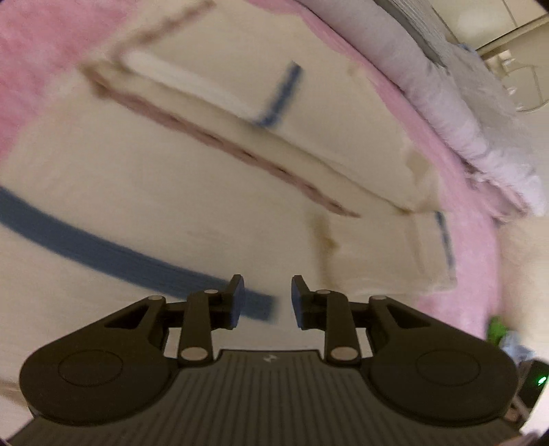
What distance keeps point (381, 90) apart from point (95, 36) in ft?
1.551

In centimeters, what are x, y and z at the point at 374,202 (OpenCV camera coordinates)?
(13.1, -2.9, 30.7)

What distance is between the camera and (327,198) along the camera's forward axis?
10.29 inches

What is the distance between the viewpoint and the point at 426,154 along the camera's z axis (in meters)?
0.474

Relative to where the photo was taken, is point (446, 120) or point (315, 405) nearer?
point (315, 405)

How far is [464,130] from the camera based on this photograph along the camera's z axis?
517 millimetres

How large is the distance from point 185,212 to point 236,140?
8.0cm

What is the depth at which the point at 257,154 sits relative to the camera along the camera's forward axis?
0.226 metres

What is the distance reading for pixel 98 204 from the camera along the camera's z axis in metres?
0.145

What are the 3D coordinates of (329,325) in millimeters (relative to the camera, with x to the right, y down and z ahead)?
(19, 32, 79)

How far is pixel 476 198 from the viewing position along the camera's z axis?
70.9 cm

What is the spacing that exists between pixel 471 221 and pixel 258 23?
749 millimetres

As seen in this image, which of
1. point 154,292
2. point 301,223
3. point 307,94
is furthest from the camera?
point 307,94

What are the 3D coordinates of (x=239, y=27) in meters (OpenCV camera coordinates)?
(-0.038, -0.250, 0.260)

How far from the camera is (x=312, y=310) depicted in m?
0.103

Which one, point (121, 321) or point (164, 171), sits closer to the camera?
point (121, 321)

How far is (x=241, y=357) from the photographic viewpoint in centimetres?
6.3

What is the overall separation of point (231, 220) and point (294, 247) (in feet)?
0.202

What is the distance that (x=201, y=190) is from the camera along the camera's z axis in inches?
7.49

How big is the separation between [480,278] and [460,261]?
0.231 metres

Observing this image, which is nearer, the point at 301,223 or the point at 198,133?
the point at 198,133

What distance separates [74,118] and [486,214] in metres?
1.198

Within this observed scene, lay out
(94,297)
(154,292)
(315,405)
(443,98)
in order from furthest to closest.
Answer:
1. (443,98)
2. (154,292)
3. (94,297)
4. (315,405)
